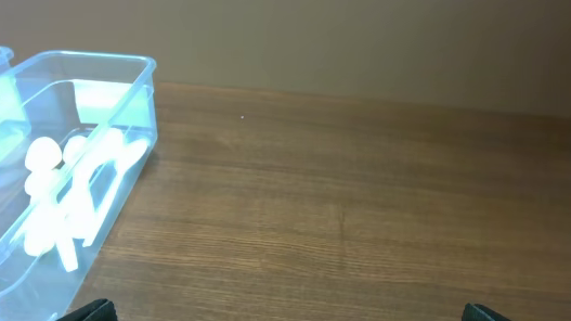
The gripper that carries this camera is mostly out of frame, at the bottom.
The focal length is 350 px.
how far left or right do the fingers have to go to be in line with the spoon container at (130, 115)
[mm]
left: 156 mm
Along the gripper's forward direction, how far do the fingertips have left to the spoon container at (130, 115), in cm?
26.9 cm
